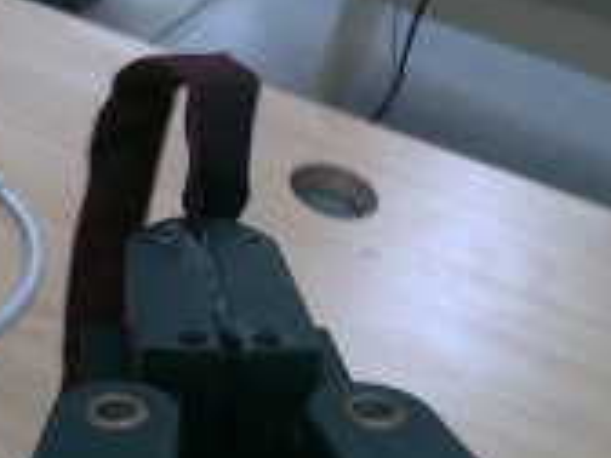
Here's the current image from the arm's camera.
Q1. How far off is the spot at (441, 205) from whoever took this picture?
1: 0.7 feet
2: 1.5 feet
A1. 2

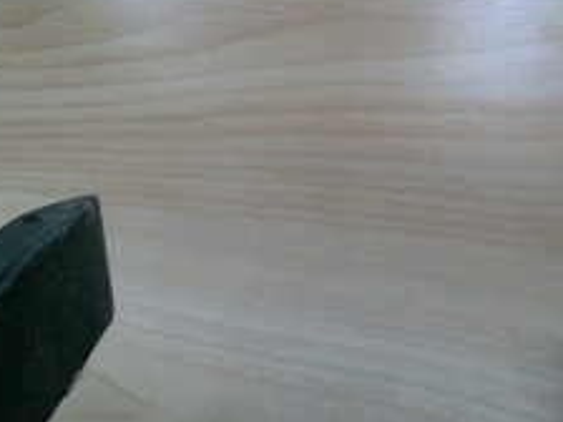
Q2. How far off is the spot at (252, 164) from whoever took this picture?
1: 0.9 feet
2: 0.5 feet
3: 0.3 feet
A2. 2

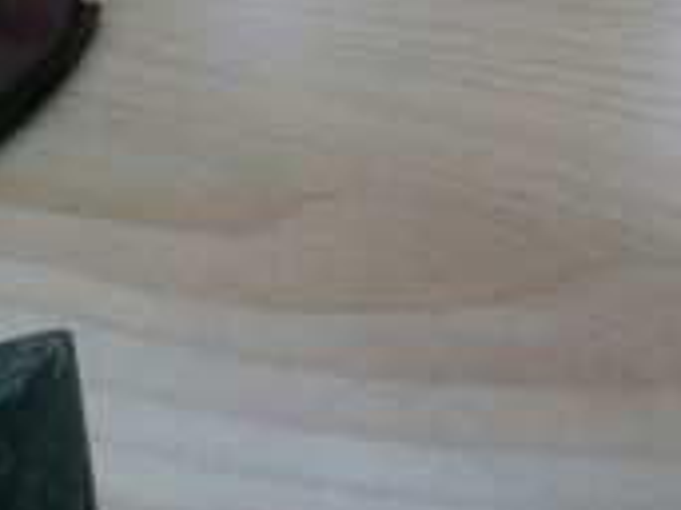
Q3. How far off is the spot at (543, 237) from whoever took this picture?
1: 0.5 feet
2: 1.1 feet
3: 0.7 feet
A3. 1

